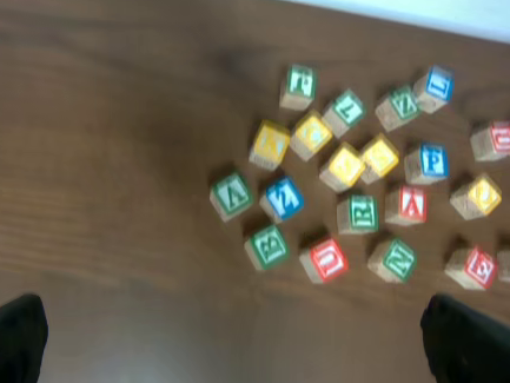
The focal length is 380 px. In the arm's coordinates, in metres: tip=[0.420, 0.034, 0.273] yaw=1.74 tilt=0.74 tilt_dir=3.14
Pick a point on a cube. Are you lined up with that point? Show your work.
Cube: at (391, 262)
Where the gripper would land, going straight down: (182, 294)
Error right in the image ≈ 0.196 m
Error up in the image ≈ 0.032 m
Image right, in the arm's axes = (cos(yaw), sin(yaw)) = (cos(1.74), sin(1.74)) = (-0.168, 0.986)
Image up, in the arm's axes = (-sin(yaw), cos(yaw)) = (-0.986, -0.168)
Move = error right × image right + error up × image up = 0.196 × (-0.168, 0.986) + 0.032 × (-0.986, -0.168) = (-0.064, 0.188) m
Target = tip + move = (0.420, 0.034) + (-0.064, 0.188) = (0.356, 0.222) m
Length of the move = √((-0.064)² + 0.188²) = 0.199 m
Lined up (within 0.02 m)? 0.199 ≥ 0.02, so no
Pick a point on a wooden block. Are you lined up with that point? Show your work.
Wooden block: at (300, 85)
Where the gripper would land, going straight down: (182, 294)
Error right in the image ≈ 0.112 m
Error up in the image ≈ 0.212 m
Image right, in the arm's axes = (cos(yaw), sin(yaw)) = (cos(1.74), sin(1.74)) = (-0.168, 0.986)
Image up, in the arm's axes = (-sin(yaw), cos(yaw)) = (-0.986, -0.168)
Move = error right × image right + error up × image up = 0.112 × (-0.168, 0.986) + 0.212 × (-0.986, -0.168) = (-0.228, 0.075) m
Target = tip + move = (0.420, 0.034) + (-0.228, 0.075) = (0.192, 0.109) m
Length of the move = √((-0.228)² + 0.075²) = 0.240 m
Lined up (within 0.02 m)? 0.240 ≥ 0.02, so no
